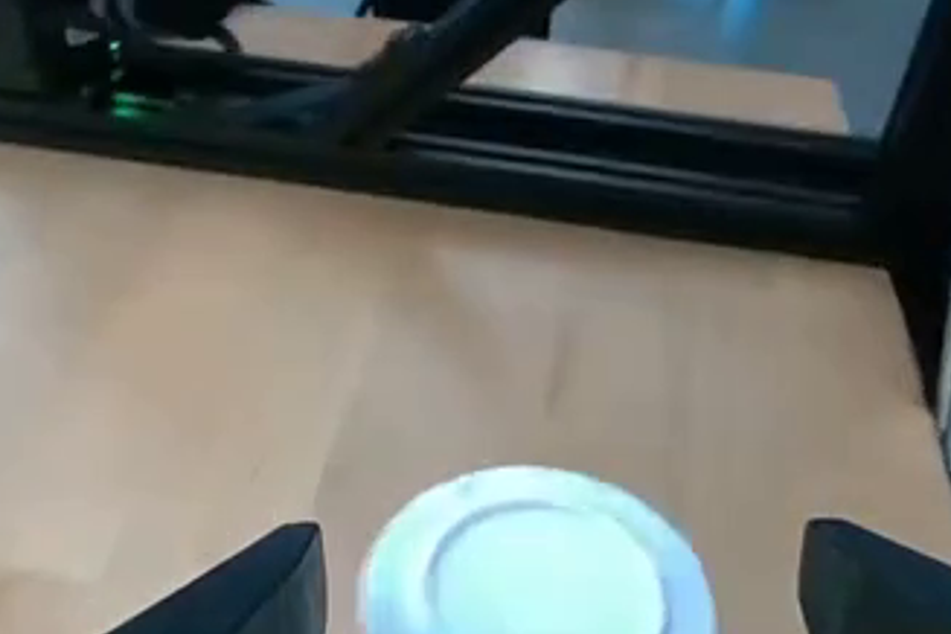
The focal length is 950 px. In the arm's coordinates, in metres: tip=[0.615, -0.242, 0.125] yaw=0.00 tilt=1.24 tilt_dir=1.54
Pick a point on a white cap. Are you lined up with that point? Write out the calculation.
White cap: at (539, 618)
Going straight down, the gripper lands at: (542, 626)
Offset right in the image ≈ 0.000 m
Offset up in the image ≈ 0.001 m
Image right, in the arm's axes = (cos(yaw), sin(yaw)) = (cos(0.00), sin(0.00)) = (1.000, 0.000)
Image up, in the arm's axes = (-sin(yaw), cos(yaw)) = (0.000, 1.000)
Move = offset right × image right + offset up × image up = 0.000 × (1.000, 0.000) + 0.001 × (0.000, 1.000) = (0.000, 0.001) m
Target = tip + move = (0.615, -0.242) + (0.000, 0.001) = (0.615, -0.241) m
Distance to move = √(0.000² + 0.001²) = 0.001 m
Lined up (within 0.02 m)? 0.001 < 0.02, so yes
